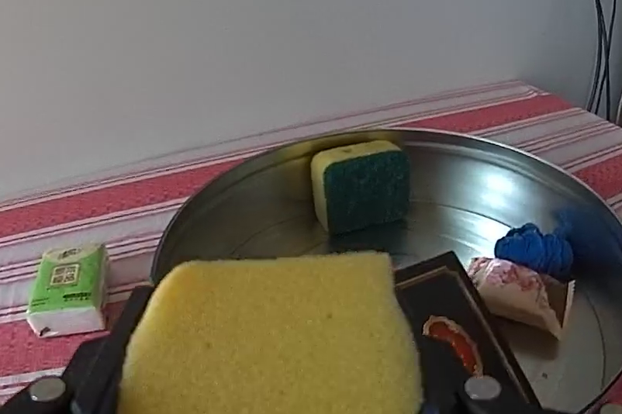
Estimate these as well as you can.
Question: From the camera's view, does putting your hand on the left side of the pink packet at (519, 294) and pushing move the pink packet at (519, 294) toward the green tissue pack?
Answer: No.

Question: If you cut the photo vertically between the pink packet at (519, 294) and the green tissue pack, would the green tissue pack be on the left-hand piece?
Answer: Yes.

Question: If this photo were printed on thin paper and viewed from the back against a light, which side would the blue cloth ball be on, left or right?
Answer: Left.

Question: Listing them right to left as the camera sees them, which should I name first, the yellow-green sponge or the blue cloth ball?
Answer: The blue cloth ball.

